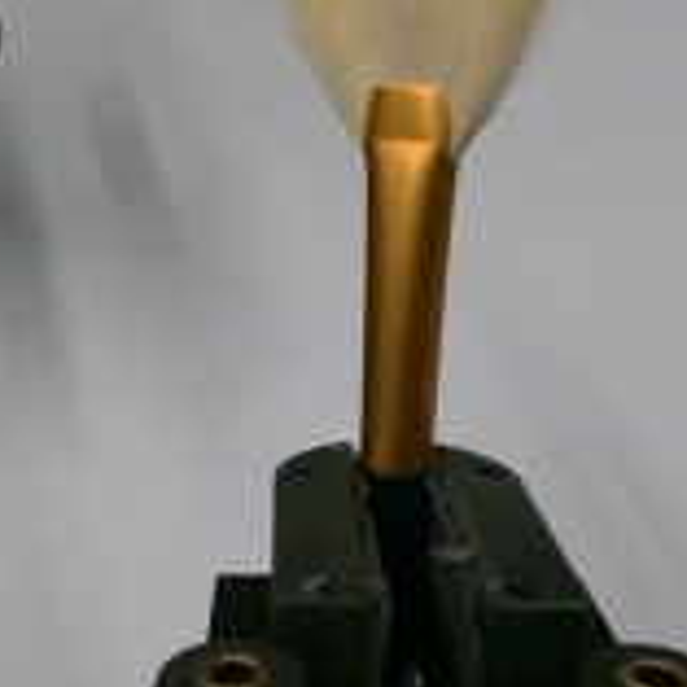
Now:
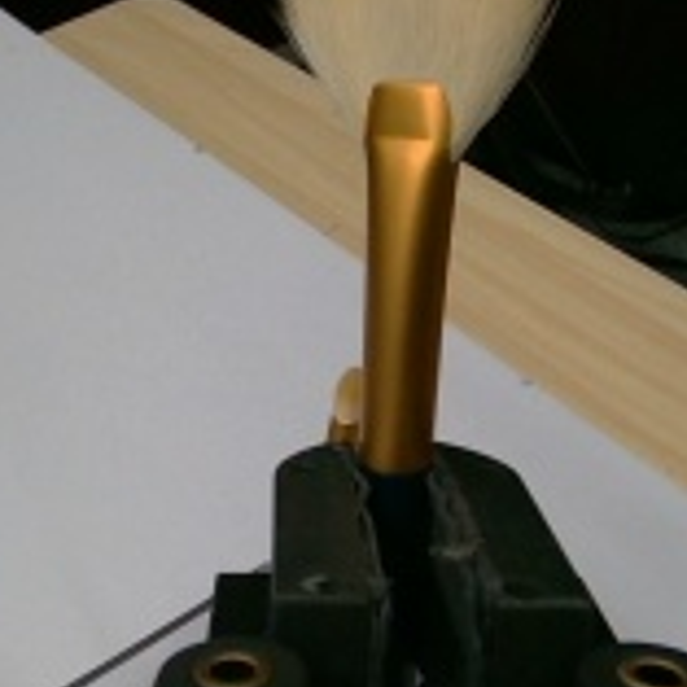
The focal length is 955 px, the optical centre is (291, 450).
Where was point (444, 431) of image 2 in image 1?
out of view
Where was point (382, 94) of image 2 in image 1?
moved
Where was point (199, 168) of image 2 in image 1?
out of view
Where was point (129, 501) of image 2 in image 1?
out of view
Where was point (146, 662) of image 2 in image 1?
out of view
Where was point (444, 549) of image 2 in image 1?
on the gripper
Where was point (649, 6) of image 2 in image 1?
out of view
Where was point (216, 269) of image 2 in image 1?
out of view
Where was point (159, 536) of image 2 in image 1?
out of view
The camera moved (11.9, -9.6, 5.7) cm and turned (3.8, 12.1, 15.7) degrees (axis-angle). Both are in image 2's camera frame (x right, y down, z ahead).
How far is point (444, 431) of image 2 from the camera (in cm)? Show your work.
Match in image 1: out of view, so can't triangulate
Depth: about 31.7 cm
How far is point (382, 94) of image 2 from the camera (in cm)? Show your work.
Match in image 1: it moved, so can't triangulate
Depth: about 8.3 cm
